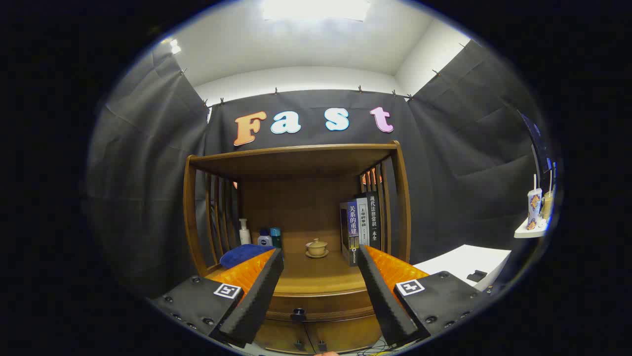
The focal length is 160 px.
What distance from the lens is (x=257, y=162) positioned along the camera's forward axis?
1.505ft

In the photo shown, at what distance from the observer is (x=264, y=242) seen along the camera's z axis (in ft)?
2.077

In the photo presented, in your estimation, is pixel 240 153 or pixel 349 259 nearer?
pixel 240 153

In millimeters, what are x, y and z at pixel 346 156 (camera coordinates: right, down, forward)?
(77, -94, 470)

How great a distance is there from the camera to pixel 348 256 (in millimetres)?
489

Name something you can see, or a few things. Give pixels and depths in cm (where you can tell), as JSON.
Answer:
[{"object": "cabinet", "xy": [400, 198], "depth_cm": 38.9}, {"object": "small lidded cup", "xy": [317, 246], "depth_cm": 59.5}, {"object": "dark knob", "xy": [297, 313]}, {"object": "drawer", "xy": [321, 312]}, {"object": "blue cloth", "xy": [243, 253], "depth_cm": 48.8}]

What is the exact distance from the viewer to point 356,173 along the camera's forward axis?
715 mm

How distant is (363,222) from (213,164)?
52.4cm

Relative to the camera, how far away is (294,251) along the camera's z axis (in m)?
0.695

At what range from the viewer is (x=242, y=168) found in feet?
1.657

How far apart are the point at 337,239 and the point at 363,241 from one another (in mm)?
251

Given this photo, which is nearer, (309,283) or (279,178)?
(309,283)

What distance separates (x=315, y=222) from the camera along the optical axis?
2.375 ft

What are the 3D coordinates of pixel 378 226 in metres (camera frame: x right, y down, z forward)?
(0.196, 0.160, 0.500)

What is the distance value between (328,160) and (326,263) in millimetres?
426

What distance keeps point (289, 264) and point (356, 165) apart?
49.7cm

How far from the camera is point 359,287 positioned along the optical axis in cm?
33.5

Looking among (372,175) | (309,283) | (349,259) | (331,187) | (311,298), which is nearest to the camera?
(311,298)
